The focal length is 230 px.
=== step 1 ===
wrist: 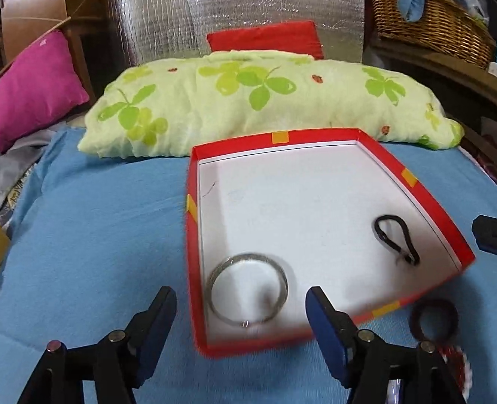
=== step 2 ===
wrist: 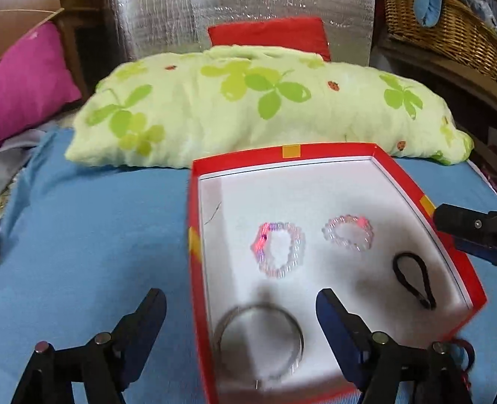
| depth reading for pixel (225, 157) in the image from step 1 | 32.2 cm. |
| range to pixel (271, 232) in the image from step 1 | 21.4 cm. |
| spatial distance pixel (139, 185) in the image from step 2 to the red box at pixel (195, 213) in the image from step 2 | 13.2 cm. |
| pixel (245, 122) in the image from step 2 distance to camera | 28.9 cm. |
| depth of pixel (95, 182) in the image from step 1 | 32.8 cm. |
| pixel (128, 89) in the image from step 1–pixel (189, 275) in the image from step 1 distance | 35.4 cm. |
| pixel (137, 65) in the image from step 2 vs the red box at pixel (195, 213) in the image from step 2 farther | Pixel (137, 65) in the image from step 2. |
